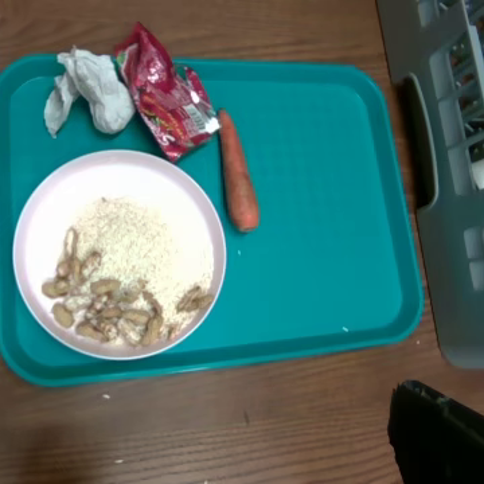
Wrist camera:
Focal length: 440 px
[request] tell me up or down in the wrist image to point at the red wrapper
A) down
B) up
[reply] B
[request] Is the red wrapper left or right of the gripper, and by how much?
[reply] Left: 1.4 centimetres
[request] In order to align with the white bowl @ (116, 174), should the arm translate left or right?
A) right
B) left
[reply] B
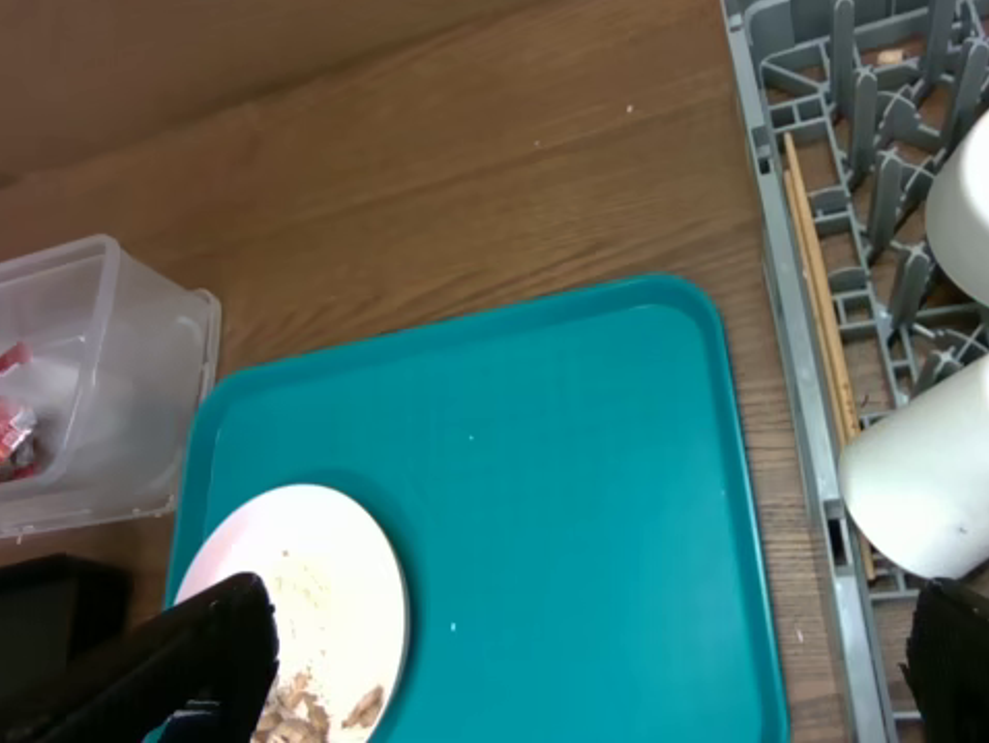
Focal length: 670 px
[request] Is the white cup @ (971, 464) left or right of the gripper, and by how much?
A) right: 14.3 centimetres
B) left: 14.3 centimetres
[reply] A
